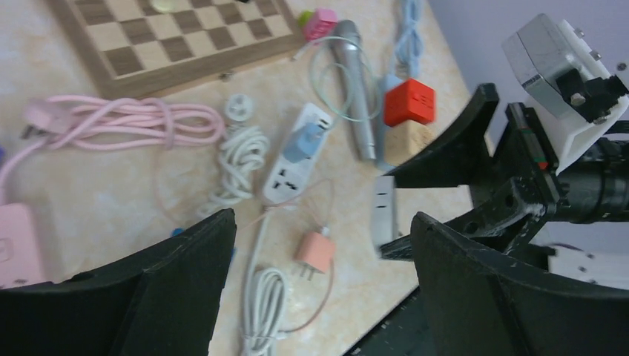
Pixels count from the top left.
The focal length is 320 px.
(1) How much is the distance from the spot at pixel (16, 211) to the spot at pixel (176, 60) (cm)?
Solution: 22.0 centimeters
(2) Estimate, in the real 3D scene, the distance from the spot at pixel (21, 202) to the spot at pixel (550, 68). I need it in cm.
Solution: 42.5 centimeters
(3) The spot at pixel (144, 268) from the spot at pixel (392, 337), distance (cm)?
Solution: 47.7 centimeters
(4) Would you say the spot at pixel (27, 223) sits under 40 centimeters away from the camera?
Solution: yes
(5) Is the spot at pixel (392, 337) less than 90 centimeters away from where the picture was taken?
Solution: yes
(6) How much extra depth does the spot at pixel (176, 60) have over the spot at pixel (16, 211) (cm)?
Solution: 10.6 centimeters
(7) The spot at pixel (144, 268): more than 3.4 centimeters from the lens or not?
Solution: yes
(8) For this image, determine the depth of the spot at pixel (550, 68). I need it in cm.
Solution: 14.5 centimeters
